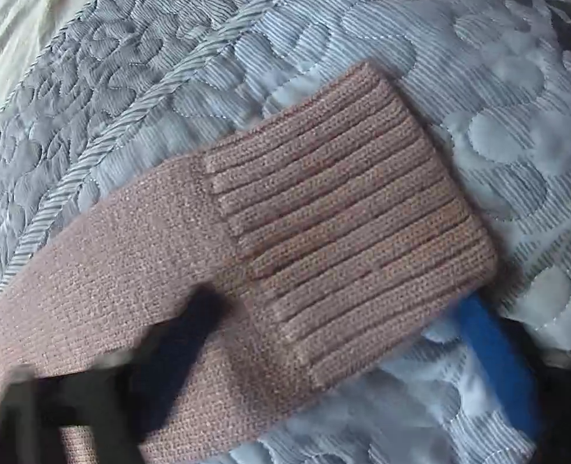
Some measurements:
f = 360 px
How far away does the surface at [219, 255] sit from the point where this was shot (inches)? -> 4.0 inches
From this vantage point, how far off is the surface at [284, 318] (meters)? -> 0.094 meters
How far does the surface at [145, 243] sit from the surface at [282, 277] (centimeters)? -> 4.8 centimeters
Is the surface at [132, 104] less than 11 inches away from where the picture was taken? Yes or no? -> yes
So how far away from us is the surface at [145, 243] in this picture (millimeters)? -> 111 millimeters
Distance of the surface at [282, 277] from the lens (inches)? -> 3.8 inches
